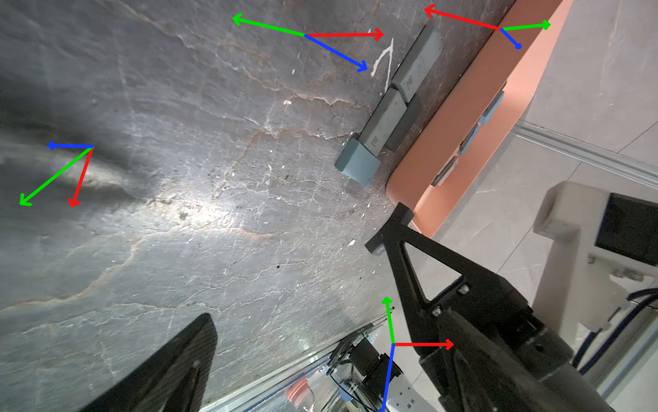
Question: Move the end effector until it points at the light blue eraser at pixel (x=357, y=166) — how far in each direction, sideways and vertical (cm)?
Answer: right: 2.3; up: 2.6

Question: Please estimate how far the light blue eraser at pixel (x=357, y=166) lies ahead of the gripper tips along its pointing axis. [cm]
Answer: 11.0

